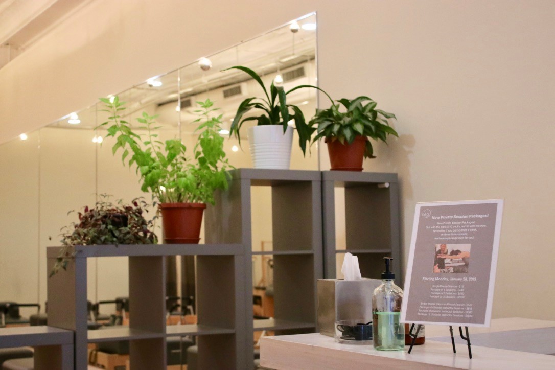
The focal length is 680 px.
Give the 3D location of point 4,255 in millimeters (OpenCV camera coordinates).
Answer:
(-3400, 876, 8461)

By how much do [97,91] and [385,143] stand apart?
13.5ft

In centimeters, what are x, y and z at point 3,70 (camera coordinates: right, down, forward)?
(-394, -165, 977)

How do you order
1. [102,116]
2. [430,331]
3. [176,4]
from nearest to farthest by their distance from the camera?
[430,331]
[176,4]
[102,116]

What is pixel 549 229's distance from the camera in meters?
3.14

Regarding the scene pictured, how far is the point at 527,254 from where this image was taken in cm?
324

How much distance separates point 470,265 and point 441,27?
2463mm

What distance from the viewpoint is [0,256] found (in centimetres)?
853

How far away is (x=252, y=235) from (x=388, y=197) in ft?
3.84

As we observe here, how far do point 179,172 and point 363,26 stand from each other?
1.54 m

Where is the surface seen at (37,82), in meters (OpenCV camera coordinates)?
(-3.07, -1.31, 8.67)

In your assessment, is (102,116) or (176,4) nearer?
(176,4)

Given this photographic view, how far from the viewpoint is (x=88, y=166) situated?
23.9ft

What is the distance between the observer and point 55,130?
7.86m

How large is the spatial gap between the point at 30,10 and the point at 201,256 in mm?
5360

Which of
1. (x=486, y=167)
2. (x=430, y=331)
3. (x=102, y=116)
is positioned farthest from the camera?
(x=102, y=116)

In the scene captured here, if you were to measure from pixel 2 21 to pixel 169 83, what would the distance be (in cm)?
361

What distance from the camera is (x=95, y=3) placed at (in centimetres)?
727

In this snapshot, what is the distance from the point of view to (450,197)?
3.64 metres

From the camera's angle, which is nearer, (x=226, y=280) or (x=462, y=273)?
(x=462, y=273)

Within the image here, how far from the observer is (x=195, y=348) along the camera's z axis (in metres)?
4.78

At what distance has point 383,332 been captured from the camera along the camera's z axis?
1.64m

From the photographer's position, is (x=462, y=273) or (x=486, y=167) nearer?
(x=462, y=273)
